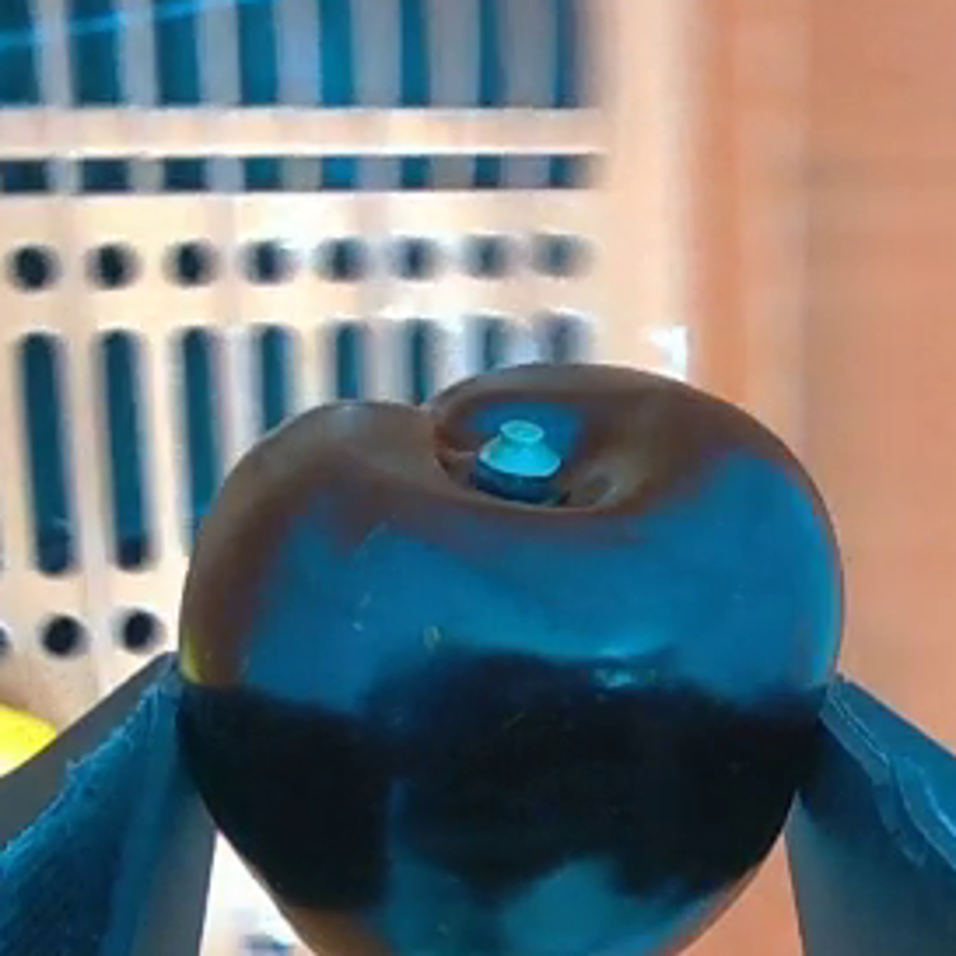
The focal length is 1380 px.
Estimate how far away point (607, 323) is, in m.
0.33
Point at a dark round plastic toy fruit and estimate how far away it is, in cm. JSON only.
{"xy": [513, 628], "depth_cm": 11.3}
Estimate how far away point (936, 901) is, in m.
0.09
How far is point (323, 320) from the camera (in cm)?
31.0
